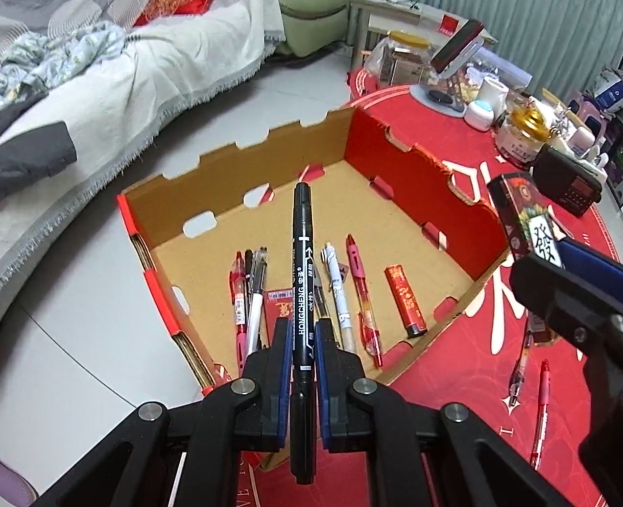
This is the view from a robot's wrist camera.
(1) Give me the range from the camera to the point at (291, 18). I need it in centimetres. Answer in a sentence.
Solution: The camera sees the point at (291, 18) at a depth of 124.6cm.
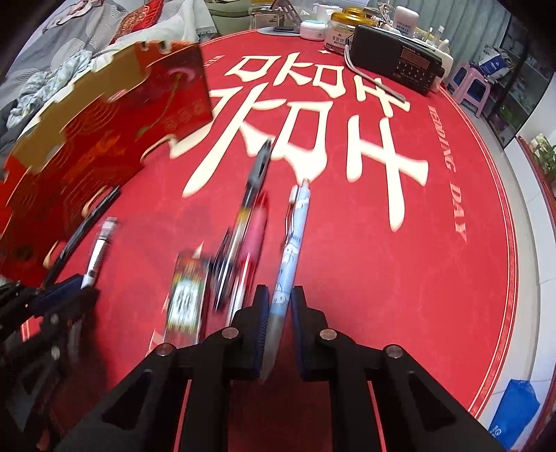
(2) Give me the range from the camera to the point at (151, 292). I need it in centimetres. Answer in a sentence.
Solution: The camera sees the point at (151, 292) at a depth of 12.4cm.
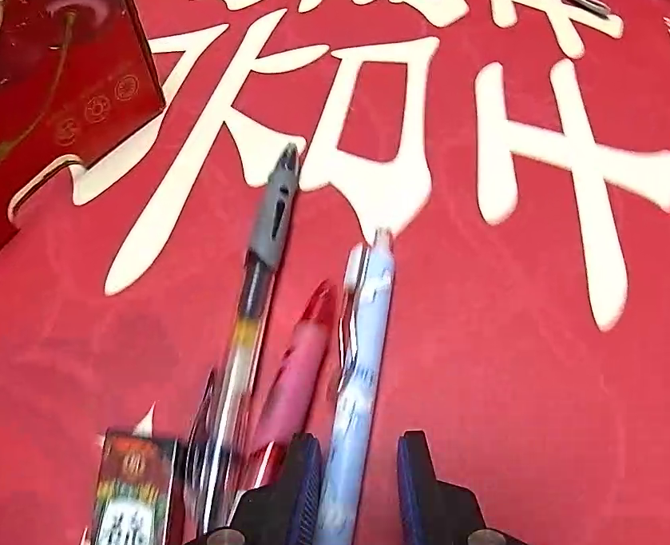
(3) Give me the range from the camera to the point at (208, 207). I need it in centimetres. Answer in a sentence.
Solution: The camera sees the point at (208, 207) at a depth of 17.4cm.
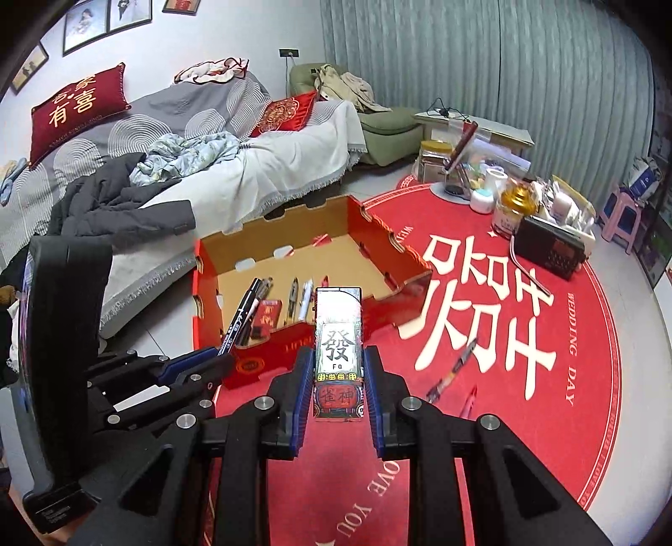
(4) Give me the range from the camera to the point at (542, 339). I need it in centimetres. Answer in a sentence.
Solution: The camera sees the point at (542, 339) at a depth of 30.8cm.
